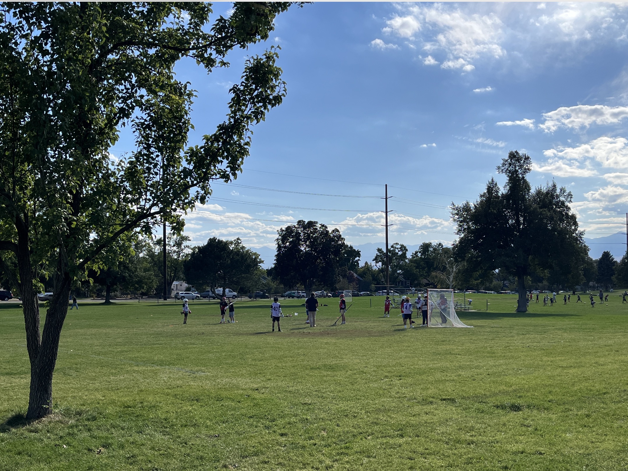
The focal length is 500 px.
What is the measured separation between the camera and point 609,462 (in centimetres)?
667

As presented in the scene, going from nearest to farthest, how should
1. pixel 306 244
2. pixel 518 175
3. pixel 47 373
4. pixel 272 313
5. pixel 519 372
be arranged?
pixel 47 373 → pixel 519 372 → pixel 272 313 → pixel 518 175 → pixel 306 244

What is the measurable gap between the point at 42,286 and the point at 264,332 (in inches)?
676

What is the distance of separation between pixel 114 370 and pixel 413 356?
9.16 m

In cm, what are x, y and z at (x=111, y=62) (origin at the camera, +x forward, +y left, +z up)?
(938, 377, 322)

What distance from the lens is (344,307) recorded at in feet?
105

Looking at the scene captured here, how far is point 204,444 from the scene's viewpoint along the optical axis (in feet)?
25.5

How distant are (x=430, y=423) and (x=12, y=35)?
9.33 metres

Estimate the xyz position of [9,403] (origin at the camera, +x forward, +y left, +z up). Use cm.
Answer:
(1034, 624, -344)

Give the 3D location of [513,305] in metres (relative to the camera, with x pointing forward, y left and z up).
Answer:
(66.22, -26.15, -9.15)

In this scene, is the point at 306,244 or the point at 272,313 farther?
the point at 306,244

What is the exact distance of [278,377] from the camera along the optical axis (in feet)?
41.9

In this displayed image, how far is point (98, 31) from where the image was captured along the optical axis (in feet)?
26.7

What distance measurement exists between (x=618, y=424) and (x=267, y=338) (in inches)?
652

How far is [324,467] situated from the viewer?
266 inches

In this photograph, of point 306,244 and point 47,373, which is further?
point 306,244

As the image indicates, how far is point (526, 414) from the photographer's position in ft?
29.7

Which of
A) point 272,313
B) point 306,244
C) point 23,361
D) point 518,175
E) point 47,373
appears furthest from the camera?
point 306,244

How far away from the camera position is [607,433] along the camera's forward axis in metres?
7.86

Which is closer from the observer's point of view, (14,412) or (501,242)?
(14,412)

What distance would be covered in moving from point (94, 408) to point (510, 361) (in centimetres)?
1143

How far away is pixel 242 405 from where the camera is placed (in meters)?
9.98

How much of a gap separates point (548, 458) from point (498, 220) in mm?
48746
